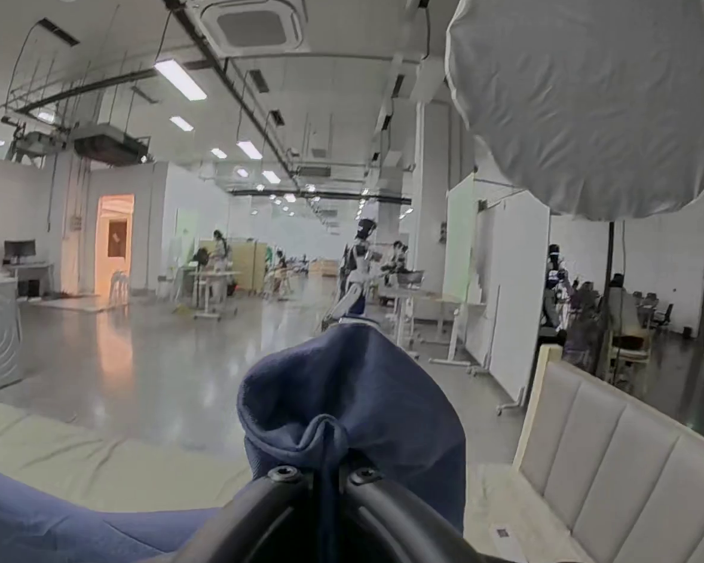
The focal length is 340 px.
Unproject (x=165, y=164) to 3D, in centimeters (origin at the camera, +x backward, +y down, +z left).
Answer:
(-603.8, -247.8, 376.3)

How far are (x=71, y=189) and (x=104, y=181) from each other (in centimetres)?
78.2

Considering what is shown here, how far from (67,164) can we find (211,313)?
4.801m

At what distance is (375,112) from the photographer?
22.237ft

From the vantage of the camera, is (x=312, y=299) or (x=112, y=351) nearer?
(x=112, y=351)

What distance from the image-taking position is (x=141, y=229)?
600.1 centimetres

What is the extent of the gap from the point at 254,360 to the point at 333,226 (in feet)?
13.472

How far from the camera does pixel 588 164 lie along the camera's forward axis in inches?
29.94

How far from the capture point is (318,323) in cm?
516.6

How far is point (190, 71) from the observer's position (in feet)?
13.192

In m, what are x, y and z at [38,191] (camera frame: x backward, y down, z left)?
(-4.926, -2.087, 6.510)

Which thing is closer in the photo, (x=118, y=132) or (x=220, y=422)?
(x=220, y=422)

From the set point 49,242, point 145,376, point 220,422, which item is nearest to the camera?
point 220,422

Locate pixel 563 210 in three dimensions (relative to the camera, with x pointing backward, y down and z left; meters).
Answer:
(-0.899, -0.225, -0.643)

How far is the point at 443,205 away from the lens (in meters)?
5.617

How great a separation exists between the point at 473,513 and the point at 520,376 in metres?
2.034

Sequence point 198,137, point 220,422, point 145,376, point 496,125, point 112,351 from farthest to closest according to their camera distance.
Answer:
point 198,137 → point 112,351 → point 145,376 → point 220,422 → point 496,125

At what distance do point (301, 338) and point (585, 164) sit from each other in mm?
3941

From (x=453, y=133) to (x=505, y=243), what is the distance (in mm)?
3392

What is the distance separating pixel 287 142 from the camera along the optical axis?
25.042 feet

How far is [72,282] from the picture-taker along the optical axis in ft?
18.137

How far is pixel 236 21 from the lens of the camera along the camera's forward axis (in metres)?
2.421

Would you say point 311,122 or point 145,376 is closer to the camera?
point 145,376
